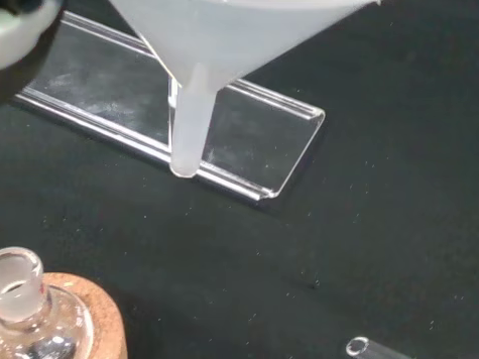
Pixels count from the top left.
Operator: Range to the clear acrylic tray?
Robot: 46.9 cm
